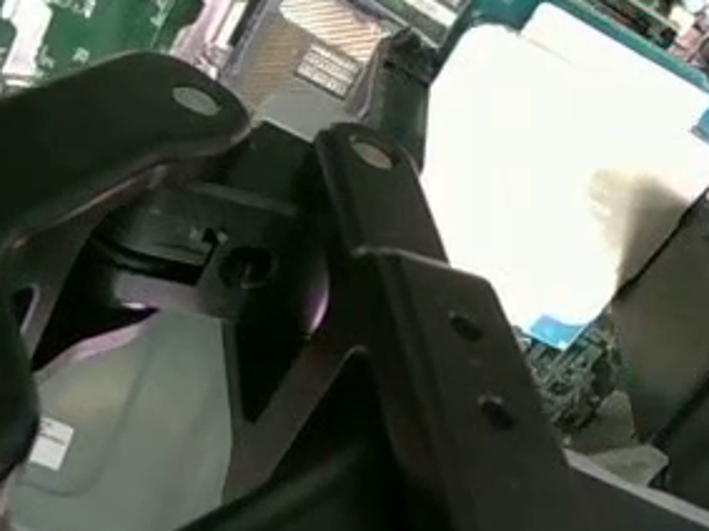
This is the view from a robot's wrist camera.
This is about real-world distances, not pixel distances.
(1) Tell me how far it is between pixel (176, 442) and pixel (166, 128). Round it.
Solution: 21 cm
(2) Tell me how far into the scene pixel (166, 128) sits, measured from the camera. Round it.
Solution: 10 cm
(3) Less than 5.2 cm from the camera: is that where pixel (419, 299) is?
Solution: Nope
